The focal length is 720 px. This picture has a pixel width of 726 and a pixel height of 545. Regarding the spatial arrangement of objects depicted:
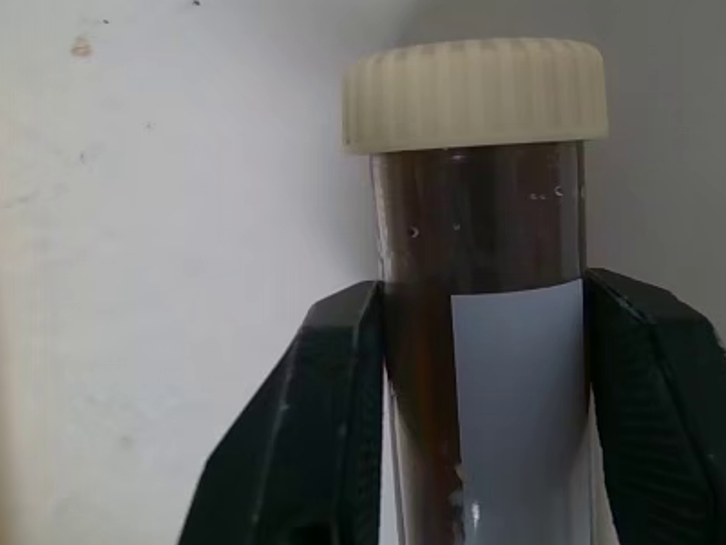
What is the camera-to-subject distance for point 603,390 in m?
0.086

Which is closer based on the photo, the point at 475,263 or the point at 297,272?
the point at 475,263

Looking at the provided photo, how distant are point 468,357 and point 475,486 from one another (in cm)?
1.6

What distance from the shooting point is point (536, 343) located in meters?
0.083

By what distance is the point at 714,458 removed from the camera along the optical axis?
0.060 meters

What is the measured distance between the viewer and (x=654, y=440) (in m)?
0.069

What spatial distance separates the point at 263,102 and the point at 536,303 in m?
0.059

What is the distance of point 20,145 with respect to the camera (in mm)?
125

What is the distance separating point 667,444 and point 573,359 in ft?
0.071

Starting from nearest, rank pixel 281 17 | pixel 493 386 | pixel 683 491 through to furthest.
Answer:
pixel 683 491, pixel 493 386, pixel 281 17

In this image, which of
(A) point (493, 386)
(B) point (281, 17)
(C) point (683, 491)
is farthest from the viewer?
(B) point (281, 17)

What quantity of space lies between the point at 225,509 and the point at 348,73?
5.2 centimetres

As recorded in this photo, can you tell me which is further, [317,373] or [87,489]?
[87,489]

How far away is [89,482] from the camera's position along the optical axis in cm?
13.4

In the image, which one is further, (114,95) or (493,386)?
(114,95)

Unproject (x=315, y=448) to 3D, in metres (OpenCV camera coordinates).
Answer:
(-0.004, 0.016, 0.065)

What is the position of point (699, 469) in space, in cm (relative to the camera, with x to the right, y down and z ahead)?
(2.9, 1.7, 6.0)

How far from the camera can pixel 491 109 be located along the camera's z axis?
0.077 meters

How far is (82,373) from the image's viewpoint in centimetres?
13.1

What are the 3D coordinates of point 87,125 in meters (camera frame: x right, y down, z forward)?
(-0.047, -0.025, 0.123)

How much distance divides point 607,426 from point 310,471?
1.58 inches

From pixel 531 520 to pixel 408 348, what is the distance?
0.084 feet

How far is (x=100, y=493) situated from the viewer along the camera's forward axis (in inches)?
5.29
